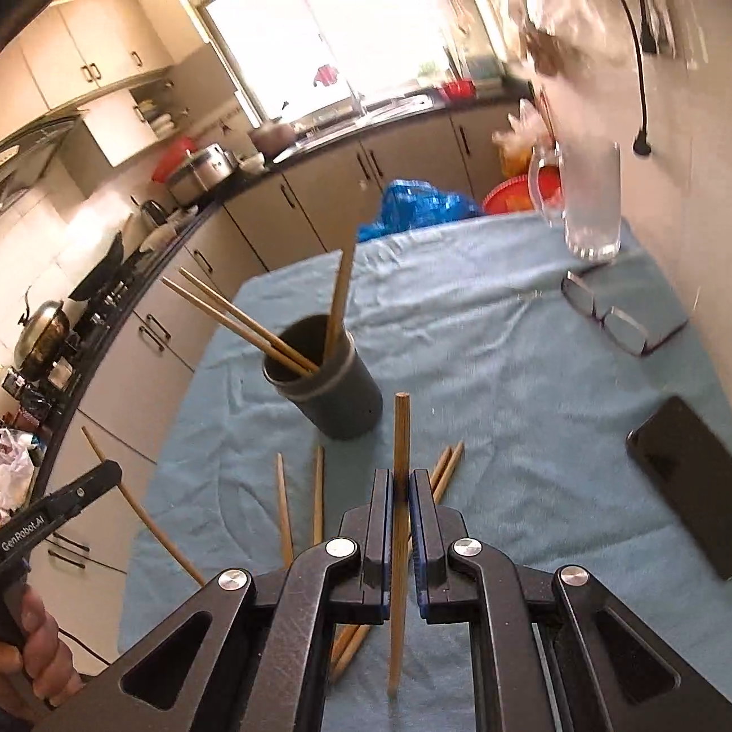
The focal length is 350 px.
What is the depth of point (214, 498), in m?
0.349
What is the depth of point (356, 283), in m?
0.496
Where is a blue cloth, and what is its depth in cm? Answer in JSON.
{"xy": [459, 313], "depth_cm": 39.0}
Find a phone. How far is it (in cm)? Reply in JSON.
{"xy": [687, 463], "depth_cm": 20.2}
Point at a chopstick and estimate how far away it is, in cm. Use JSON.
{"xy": [255, 342], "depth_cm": 28.6}
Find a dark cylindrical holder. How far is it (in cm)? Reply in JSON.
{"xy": [340, 397], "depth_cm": 29.1}
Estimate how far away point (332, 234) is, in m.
1.482
